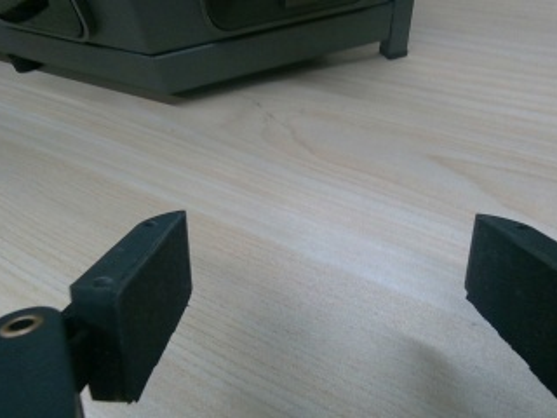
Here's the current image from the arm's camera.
Pixel (x=140, y=288) is how far from the camera (millimetres)? -> roughly 72 millimeters
quick q: pixel (x=549, y=199) under 400 millimeters from the cam? -> yep
For this image, determine the depth of pixel (x=474, y=67). [millimetres] -> roughly 268 millimeters
Would you say pixel (x=456, y=206) is behind pixel (x=307, y=305), depth-wise, from the camera's view? -> yep
Tell me the distance from the viewpoint to pixel (x=75, y=225). [millimetres] -> roughly 198 millimeters
For the log: distance between pixel (x=549, y=199) and pixel (x=456, y=206) (millimetres)? -> roughly 44 millimeters
Estimate how far from the lens pixel (x=272, y=225) is. [millimetres] -> roughly 184 millimeters
